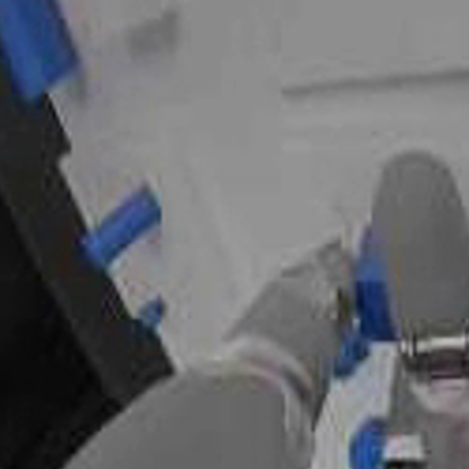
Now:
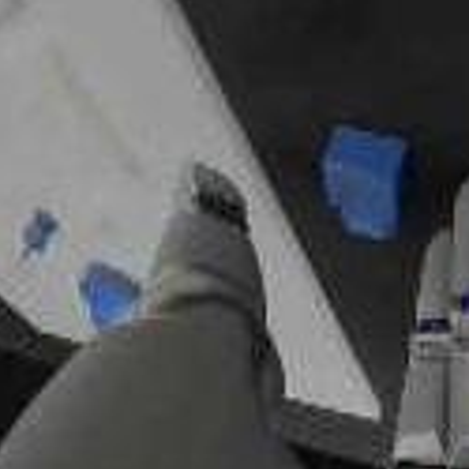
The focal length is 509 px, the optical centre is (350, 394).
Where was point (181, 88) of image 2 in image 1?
out of view
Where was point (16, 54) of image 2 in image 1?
out of view
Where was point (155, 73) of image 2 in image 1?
out of view
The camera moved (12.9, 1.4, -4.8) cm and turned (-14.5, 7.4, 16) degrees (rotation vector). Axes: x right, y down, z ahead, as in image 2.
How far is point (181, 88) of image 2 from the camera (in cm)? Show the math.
Same point in image 1: out of view, so can't triangulate
Depth ≈ 13.9 cm
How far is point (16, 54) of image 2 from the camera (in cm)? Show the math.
Same point in image 1: out of view, so can't triangulate
Depth ≈ 14.1 cm
